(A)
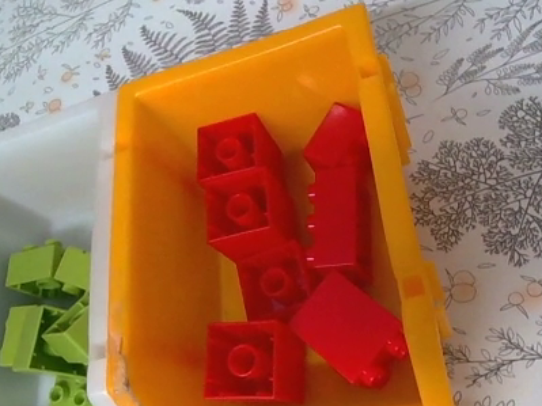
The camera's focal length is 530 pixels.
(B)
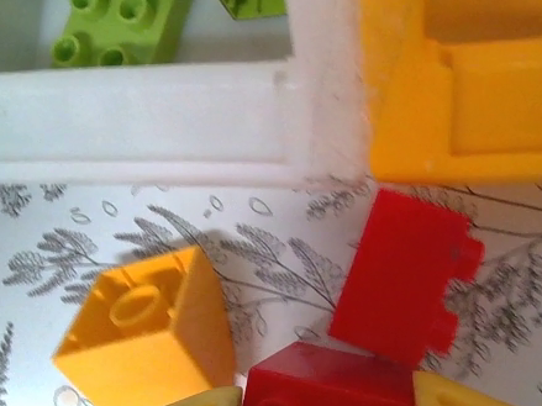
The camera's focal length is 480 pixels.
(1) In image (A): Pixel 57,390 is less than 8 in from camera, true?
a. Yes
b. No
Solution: b. No
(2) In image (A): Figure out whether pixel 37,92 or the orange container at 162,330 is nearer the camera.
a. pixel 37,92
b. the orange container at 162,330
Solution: b. the orange container at 162,330
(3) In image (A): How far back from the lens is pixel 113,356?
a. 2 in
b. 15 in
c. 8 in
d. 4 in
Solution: c. 8 in
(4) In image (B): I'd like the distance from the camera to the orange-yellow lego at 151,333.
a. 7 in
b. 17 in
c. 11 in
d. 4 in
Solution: d. 4 in
